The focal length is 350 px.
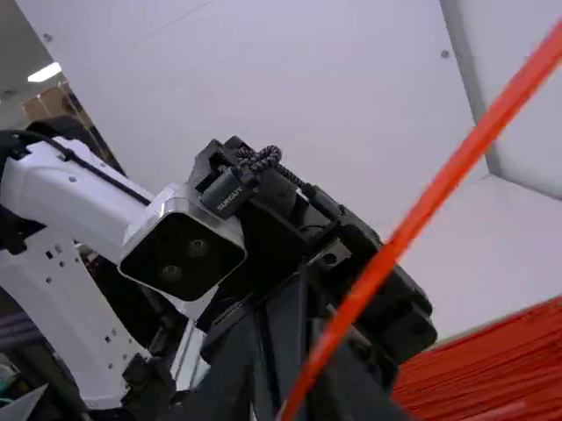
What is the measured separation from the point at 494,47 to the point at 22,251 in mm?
803

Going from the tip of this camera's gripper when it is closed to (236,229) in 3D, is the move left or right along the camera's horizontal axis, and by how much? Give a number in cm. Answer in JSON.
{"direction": "left", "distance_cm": 2.1}

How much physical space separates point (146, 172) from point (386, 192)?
0.565m

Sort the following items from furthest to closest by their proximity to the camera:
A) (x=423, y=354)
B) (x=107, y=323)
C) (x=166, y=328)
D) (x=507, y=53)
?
(x=166, y=328) > (x=507, y=53) > (x=423, y=354) > (x=107, y=323)

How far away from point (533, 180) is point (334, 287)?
2.443 ft

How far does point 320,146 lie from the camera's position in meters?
0.783

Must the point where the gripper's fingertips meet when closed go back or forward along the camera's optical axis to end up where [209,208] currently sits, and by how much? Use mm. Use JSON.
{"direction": "forward", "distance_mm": 51}

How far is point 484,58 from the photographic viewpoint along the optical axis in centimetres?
69.3

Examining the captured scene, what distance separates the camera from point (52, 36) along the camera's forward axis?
70.1cm

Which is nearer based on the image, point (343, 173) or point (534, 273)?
point (534, 273)

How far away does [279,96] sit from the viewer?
747 mm

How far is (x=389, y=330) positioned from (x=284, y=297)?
0.051m

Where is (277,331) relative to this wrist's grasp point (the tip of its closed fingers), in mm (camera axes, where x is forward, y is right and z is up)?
(42, -2, -12)

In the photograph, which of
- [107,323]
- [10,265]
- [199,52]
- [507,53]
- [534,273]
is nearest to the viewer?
[10,265]

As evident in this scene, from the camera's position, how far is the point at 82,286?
0.339 metres

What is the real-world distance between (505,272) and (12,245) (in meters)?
0.626

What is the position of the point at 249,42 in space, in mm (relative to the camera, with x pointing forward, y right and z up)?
(711, -67, 358)

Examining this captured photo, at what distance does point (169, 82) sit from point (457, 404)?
747 millimetres

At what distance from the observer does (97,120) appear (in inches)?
29.66

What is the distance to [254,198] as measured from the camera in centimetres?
16.7

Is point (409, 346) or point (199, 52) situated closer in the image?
point (409, 346)

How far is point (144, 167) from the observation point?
78.6 centimetres

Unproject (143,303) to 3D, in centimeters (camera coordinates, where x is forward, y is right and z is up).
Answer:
(205.5, -83.0, -53.6)

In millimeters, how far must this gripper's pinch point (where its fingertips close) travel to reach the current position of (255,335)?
54

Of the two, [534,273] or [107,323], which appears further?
[534,273]

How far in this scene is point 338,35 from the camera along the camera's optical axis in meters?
0.712

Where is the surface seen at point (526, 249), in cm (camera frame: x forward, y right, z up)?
(55.3, 39.6, -5.7)
